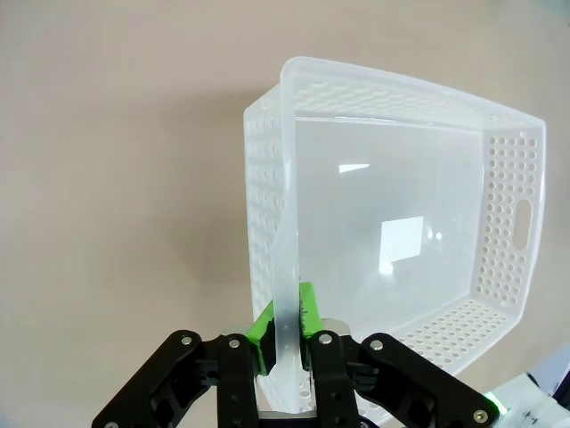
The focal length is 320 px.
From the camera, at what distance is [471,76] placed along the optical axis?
27.5cm

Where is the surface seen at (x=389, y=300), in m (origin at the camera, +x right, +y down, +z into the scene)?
(0.095, 0.075, 0.277)

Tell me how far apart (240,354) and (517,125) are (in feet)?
0.953

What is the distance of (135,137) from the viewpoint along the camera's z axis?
0.231 meters

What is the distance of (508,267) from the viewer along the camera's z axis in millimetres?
280

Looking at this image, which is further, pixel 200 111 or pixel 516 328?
pixel 516 328

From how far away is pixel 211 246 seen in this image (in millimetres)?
262

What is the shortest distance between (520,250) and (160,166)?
347mm

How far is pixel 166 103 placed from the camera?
0.755 ft

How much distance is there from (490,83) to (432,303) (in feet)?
0.808

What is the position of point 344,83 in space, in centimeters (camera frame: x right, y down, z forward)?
(2.8, -6.3, 14.1)

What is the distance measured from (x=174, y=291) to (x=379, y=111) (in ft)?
0.721

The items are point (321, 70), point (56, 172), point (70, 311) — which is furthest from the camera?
point (70, 311)

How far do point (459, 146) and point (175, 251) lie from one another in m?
0.271

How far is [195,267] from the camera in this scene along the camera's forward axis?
10.35 inches

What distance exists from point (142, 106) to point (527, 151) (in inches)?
13.63

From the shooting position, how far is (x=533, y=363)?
0.417 m

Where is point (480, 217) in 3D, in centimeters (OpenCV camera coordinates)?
(20.8, -0.2, 30.1)

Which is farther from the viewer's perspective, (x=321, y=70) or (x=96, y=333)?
(x=96, y=333)

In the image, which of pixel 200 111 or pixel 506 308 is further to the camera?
pixel 506 308

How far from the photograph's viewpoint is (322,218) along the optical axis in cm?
24.1

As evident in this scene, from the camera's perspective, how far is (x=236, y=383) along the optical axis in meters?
0.088

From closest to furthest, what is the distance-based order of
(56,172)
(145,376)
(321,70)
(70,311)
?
(145,376), (321,70), (56,172), (70,311)
